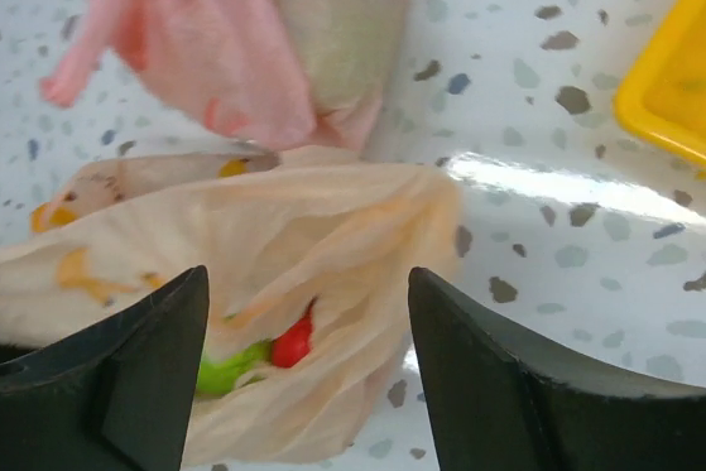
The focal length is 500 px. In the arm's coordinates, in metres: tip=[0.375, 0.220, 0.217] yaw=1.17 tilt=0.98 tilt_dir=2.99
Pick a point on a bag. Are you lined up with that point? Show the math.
Bag: pixel (255, 17)
Where the gripper would land, going straight down: (385, 266)
Offset right in the picture: about -0.067 m
Offset up in the picture: about 0.135 m
Picture right, in the arm's axes = (cos(yaw), sin(yaw)) = (cos(1.17), sin(1.17)) = (0.390, 0.921)
Picture up, in the arm's axes = (-sin(yaw), cos(yaw)) = (-0.921, 0.390)
Move = offset right * picture right + offset up * picture up = -0.067 * (0.390, 0.921) + 0.135 * (-0.921, 0.390) = (-0.150, -0.009) m
Target = tip + move = (0.375, 0.220) + (-0.150, -0.009) = (0.225, 0.211) m
Distance to move = sqrt((-0.150)^2 + (-0.009)^2) = 0.150 m
Lined up (within 0.02 m)? 0.150 >= 0.02, so no
